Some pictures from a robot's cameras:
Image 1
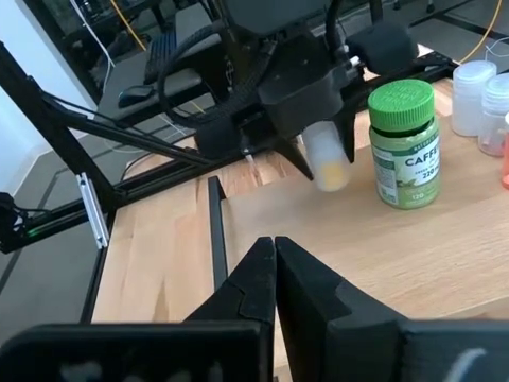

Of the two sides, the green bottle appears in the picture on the right.
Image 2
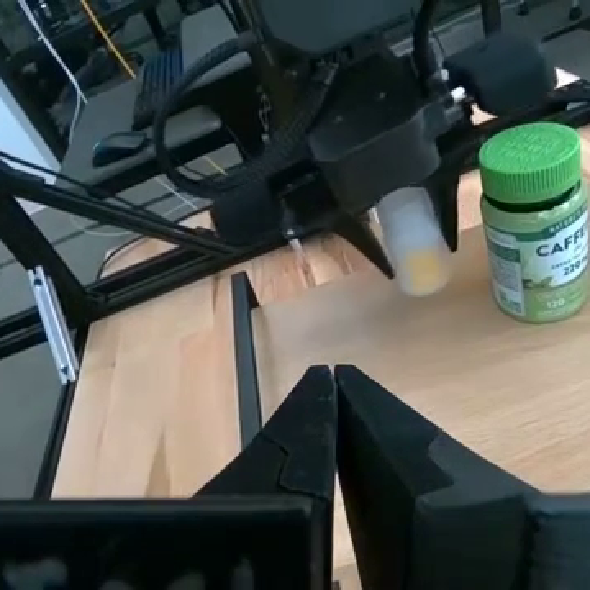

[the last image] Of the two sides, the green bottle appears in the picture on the right.
